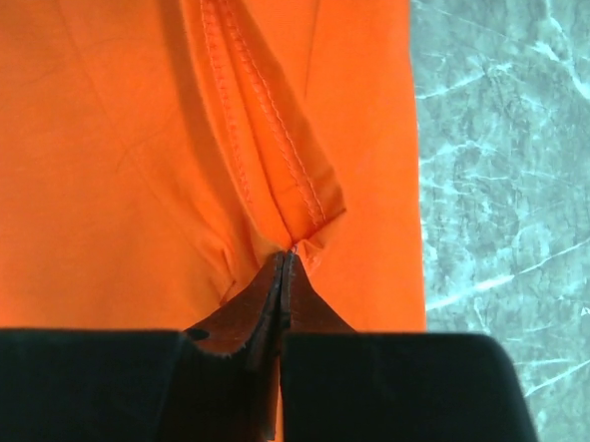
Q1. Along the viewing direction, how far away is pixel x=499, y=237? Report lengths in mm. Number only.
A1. 243

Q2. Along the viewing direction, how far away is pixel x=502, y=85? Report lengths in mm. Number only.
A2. 222

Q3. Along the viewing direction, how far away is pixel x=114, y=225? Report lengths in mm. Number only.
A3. 157

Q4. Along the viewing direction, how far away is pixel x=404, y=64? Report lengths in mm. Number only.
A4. 190

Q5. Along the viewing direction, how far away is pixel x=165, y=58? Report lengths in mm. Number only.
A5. 152

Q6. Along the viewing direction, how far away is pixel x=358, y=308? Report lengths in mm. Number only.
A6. 205

